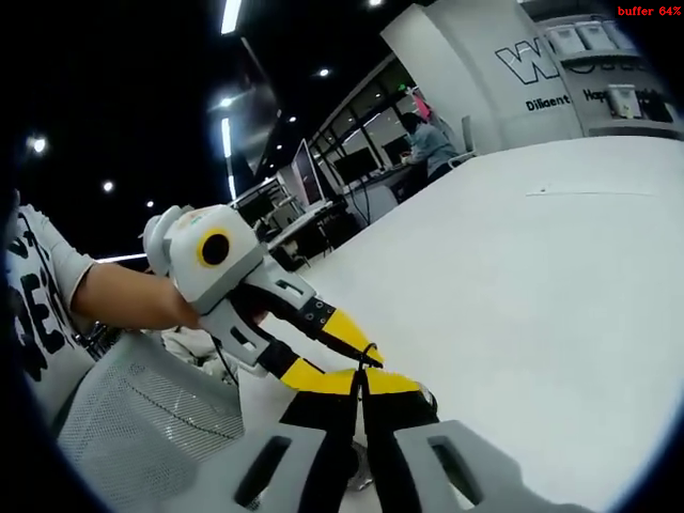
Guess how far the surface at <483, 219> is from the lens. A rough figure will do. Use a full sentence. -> In this image, the depth of the surface at <483, 219> is roughly 339 millimetres.
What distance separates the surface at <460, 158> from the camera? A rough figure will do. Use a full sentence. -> Looking through the camera, the surface at <460, 158> is about 1735 millimetres away.
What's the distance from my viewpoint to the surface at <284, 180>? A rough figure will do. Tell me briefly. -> The camera depth at the surface at <284, 180> is 4670 millimetres.
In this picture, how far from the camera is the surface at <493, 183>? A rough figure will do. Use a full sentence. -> From where the picture was taken, the surface at <493, 183> is about 466 millimetres away.
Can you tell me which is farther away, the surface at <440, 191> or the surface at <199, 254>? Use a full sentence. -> Ranking the surface at <440, 191> and the surface at <199, 254> by depth, the farther comes out as the surface at <440, 191>.
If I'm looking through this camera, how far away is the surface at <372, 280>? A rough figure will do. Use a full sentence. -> The distance between the lens and the surface at <372, 280> is 364 millimetres.
